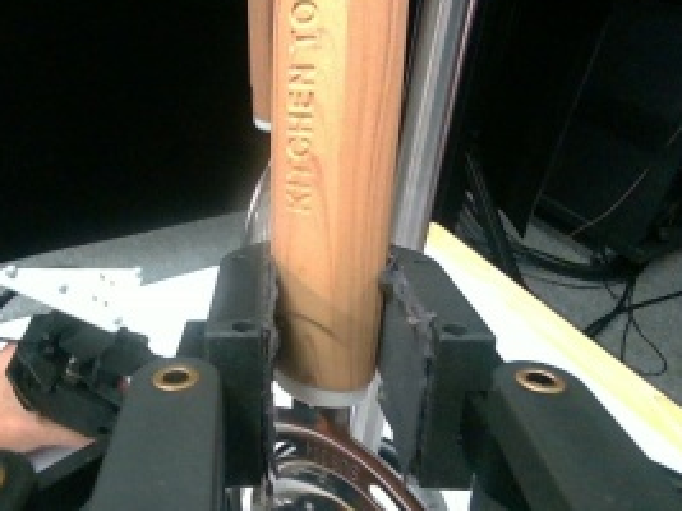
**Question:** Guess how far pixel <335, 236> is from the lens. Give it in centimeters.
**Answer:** 9.3

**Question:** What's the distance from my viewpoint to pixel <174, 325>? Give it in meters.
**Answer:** 0.499

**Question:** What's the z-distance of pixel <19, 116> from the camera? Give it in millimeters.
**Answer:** 1077

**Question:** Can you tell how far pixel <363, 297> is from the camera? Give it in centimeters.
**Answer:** 9.7

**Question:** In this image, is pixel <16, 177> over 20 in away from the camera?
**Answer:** Yes

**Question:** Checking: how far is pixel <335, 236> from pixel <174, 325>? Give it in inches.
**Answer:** 17.3

